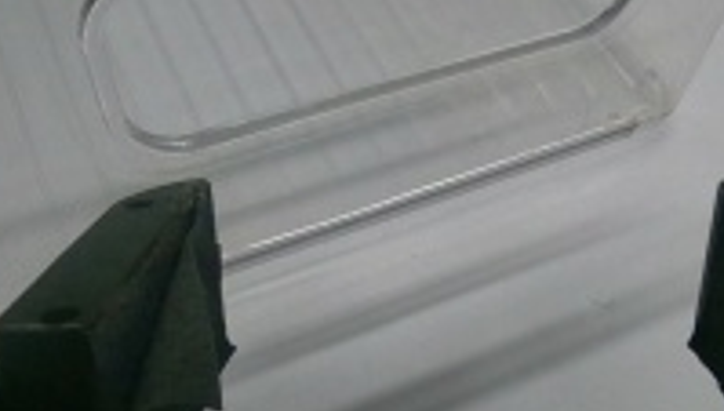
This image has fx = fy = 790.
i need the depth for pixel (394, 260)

It's roughly 0.156 m from the lens.

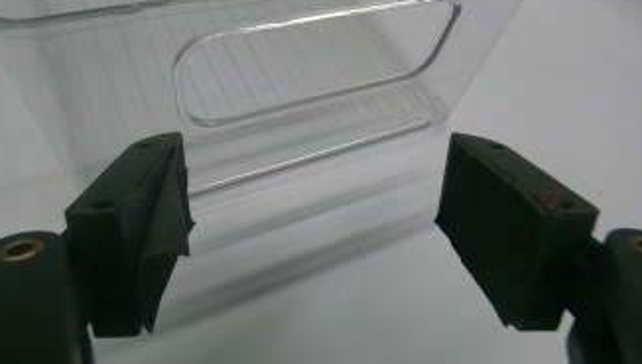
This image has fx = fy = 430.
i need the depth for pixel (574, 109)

It's roughly 0.220 m from the lens.

